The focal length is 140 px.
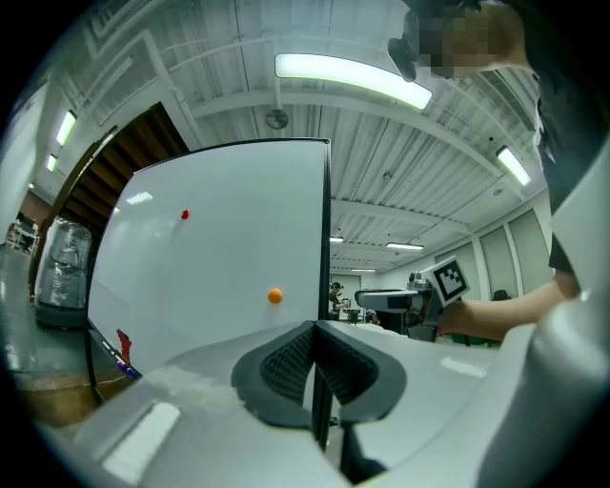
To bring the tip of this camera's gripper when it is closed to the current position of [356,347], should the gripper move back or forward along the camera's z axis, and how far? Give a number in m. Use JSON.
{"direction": "back", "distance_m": 0.049}

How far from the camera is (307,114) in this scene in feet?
4.108

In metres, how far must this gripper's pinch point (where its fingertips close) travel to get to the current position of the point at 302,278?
0.200

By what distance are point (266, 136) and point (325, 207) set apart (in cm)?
180.6

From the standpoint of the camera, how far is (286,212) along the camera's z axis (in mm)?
366

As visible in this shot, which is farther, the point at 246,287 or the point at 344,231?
the point at 344,231

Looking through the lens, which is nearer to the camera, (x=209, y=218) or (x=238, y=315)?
(x=238, y=315)

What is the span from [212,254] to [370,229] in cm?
347.6

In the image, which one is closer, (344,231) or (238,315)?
(238,315)

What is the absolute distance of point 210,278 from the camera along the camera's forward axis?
0.996 ft

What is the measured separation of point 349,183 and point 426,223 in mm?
2001

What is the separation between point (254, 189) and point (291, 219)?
155mm

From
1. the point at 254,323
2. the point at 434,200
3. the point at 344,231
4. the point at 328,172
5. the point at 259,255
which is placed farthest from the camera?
the point at 344,231

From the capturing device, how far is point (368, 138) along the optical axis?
57.02 inches

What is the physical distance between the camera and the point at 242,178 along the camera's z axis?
1.346 feet

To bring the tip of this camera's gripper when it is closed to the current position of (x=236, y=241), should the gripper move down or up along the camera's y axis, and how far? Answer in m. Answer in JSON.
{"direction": "up", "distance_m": 0.062}

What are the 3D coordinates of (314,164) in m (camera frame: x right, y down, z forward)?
(0.023, -0.263, 0.430)

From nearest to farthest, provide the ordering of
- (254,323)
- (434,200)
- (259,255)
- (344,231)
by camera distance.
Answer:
(254,323) → (259,255) → (434,200) → (344,231)

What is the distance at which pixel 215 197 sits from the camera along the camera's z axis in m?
0.385

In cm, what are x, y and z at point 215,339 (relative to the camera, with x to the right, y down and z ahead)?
(-20.3, 21.2, 25.5)

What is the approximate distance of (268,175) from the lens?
1.352ft

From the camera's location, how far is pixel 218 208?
0.372m

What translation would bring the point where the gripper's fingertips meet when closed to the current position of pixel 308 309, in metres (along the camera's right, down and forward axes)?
(-0.005, 0.081, 0.176)

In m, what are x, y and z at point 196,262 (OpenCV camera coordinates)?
(-0.283, 0.045, 0.316)

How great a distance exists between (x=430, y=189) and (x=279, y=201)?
113.45 inches

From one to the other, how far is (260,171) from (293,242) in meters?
0.273

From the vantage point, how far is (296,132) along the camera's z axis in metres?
1.460
